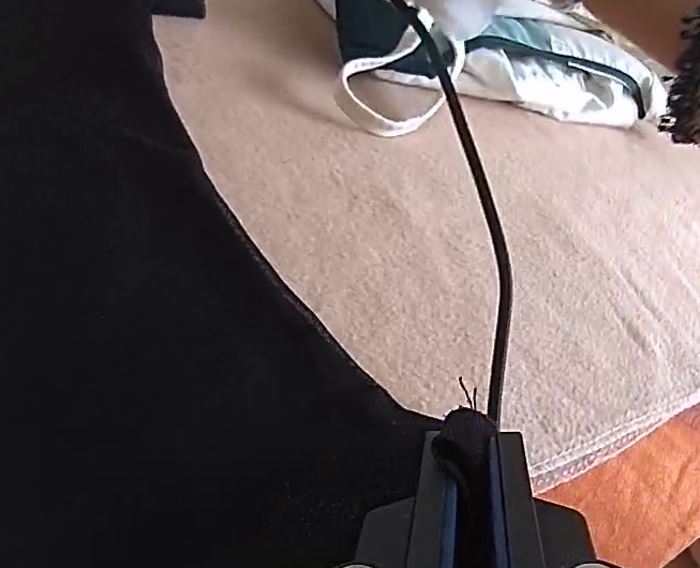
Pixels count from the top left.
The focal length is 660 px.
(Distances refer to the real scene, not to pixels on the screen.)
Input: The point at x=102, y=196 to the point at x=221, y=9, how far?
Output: Roughly 18.8 centimeters
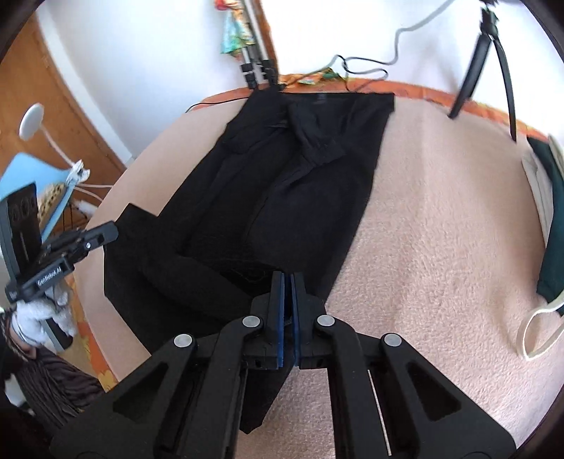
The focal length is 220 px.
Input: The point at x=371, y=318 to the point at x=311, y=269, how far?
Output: Roughly 5.9 centimeters
